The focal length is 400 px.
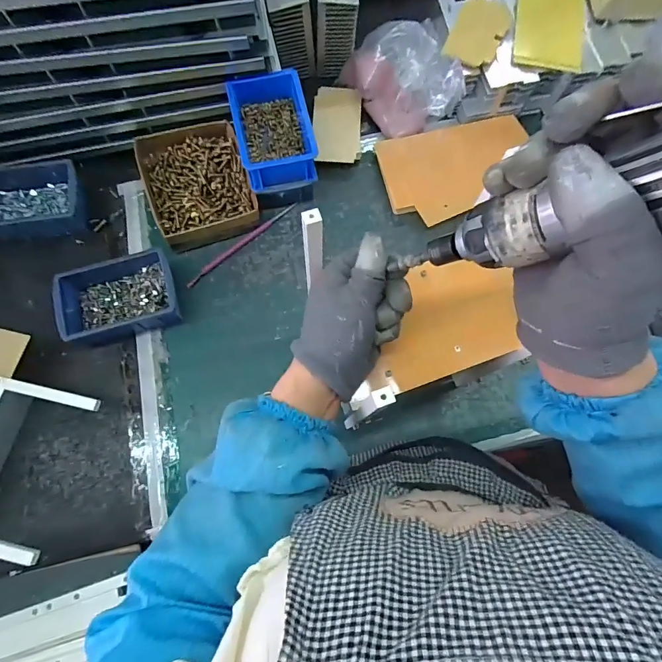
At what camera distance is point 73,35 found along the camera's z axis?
1.581 feet

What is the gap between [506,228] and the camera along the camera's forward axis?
202mm

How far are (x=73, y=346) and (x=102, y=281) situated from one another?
3.83 inches

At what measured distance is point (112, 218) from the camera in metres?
0.612

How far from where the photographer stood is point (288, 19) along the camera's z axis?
1.936 ft

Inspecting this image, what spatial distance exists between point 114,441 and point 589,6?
3.092ft

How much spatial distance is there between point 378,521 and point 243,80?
584 mm

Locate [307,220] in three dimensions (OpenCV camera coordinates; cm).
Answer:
(-1.6, -7.6, 27.4)

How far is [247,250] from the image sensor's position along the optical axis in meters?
0.589

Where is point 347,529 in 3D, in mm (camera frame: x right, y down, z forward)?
(10, 117, 237)

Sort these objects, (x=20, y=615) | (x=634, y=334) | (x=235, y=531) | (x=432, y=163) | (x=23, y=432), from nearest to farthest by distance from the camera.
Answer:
(x=634, y=334), (x=235, y=531), (x=20, y=615), (x=23, y=432), (x=432, y=163)

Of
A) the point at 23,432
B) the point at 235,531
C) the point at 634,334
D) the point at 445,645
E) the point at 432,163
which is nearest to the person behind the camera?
the point at 445,645

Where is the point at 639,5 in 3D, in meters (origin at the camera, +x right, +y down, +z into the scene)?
(0.464, -0.489, 0.603)

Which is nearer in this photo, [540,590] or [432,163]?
[540,590]

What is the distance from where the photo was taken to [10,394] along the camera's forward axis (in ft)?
1.577

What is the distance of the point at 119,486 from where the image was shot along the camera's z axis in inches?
19.44

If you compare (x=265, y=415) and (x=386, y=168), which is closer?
(x=265, y=415)

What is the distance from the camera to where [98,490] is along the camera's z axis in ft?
1.610

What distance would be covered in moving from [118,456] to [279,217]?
1.295 ft

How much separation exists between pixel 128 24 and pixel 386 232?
1.341 feet

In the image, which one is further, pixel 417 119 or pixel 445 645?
pixel 417 119

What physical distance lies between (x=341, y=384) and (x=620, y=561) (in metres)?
0.187

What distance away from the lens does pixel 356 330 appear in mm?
292
